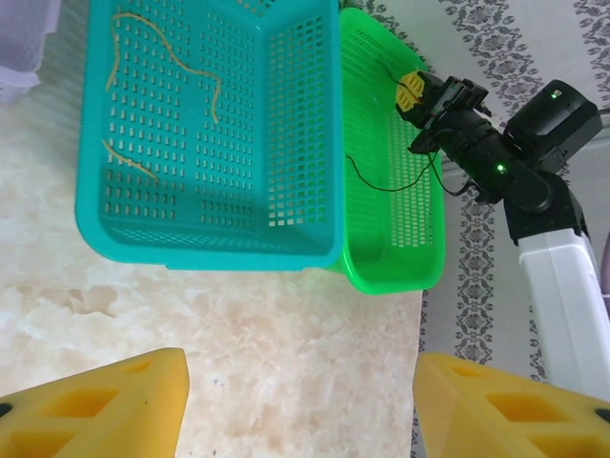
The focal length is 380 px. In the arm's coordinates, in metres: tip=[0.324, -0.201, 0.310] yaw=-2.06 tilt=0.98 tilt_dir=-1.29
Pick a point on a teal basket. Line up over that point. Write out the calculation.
Teal basket: at (315, 143)
Going straight down, the gripper lands at: (26, 314)
Error right in the image ≈ 0.241 m
Error up in the image ≈ 0.190 m
Image right, in the arm's axes = (cos(yaw), sin(yaw)) = (cos(-2.06), sin(-2.06)) = (-0.470, -0.883)
Image up, in the arm's axes = (-sin(yaw), cos(yaw)) = (0.883, -0.470)
Move = error right · image right + error up · image up = 0.241 · (-0.470, -0.883) + 0.190 · (0.883, -0.470) = (0.055, -0.302) m
Goal = tip + move = (0.324, -0.201) + (0.055, -0.302) = (0.379, -0.503) m
Length of the move = √(0.055² + (-0.302)²) = 0.307 m
Lined up before the move (within 0.02 m)? 0.307 ≥ 0.02, so no
